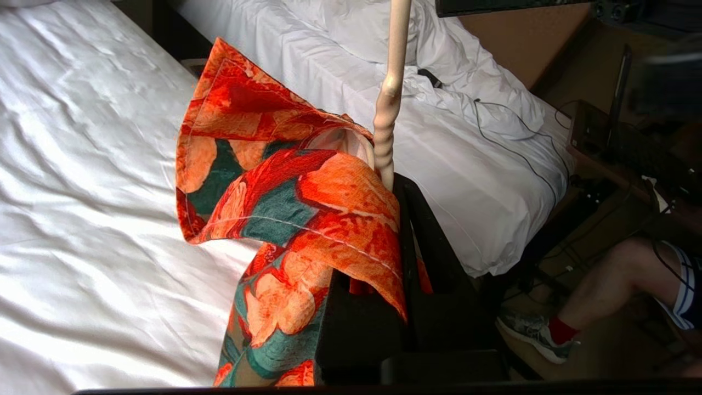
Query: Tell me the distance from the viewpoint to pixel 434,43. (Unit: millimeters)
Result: Approx. 1238 millimeters.
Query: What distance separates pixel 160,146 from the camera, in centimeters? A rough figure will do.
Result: Approx. 58 centimeters.
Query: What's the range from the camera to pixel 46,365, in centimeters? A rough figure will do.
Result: Approx. 34 centimeters.
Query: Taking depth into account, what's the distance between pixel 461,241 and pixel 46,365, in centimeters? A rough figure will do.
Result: Approx. 97 centimeters.
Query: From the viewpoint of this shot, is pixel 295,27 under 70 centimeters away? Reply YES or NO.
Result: NO.
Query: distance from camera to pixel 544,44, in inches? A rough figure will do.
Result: Approx. 52 inches.
